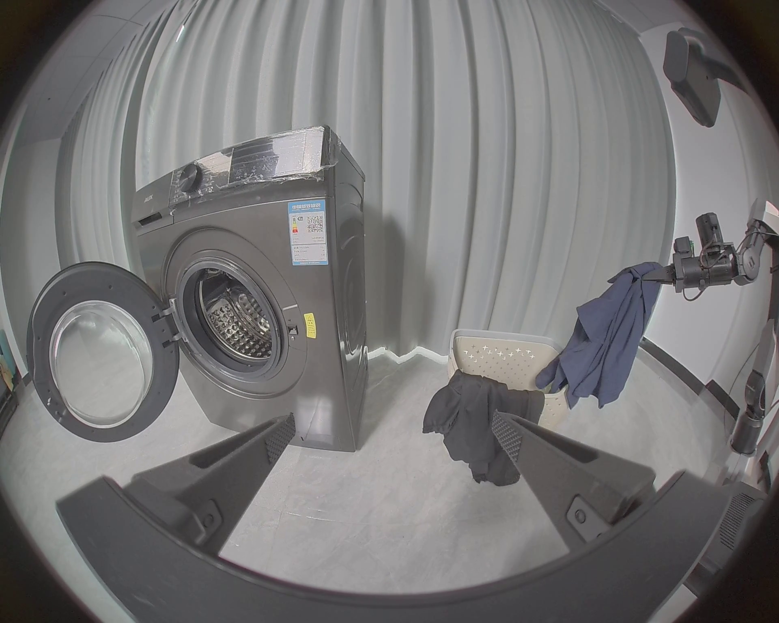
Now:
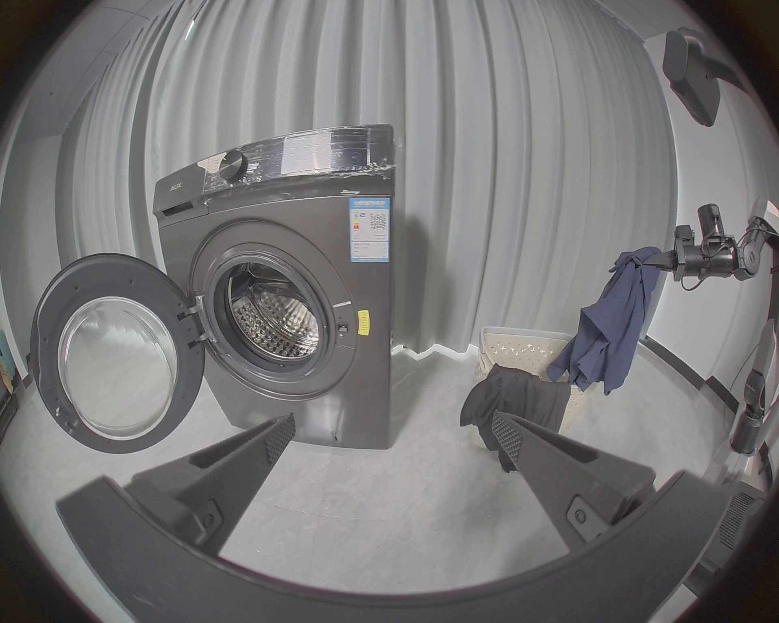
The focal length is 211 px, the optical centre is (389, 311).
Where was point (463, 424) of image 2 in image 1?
[425, 431]
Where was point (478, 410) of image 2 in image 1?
[440, 418]
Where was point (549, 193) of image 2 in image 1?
[535, 190]
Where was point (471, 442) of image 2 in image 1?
[442, 449]
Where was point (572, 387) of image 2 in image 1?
[549, 396]
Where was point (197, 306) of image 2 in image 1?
[171, 308]
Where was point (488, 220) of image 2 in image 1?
[467, 218]
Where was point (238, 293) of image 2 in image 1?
[215, 295]
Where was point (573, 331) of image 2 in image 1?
[565, 337]
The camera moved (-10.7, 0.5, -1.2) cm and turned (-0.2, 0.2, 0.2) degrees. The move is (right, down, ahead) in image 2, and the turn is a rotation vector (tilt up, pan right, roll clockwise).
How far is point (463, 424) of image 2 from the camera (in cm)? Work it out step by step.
Match in image 1: (425, 431)
Lens distortion: too large to triangulate
Estimated depth ≈ 51.5 cm
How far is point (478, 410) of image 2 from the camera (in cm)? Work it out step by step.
Match in image 1: (440, 418)
Lens distortion: too large to triangulate
Estimated depth ≈ 48.5 cm
